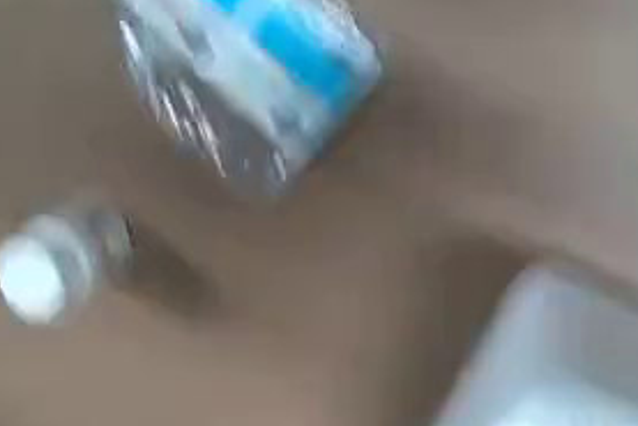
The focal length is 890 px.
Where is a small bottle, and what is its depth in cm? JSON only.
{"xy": [74, 247], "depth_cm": 35.2}
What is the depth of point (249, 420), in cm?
42.0
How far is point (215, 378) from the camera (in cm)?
41.6
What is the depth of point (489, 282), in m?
0.370
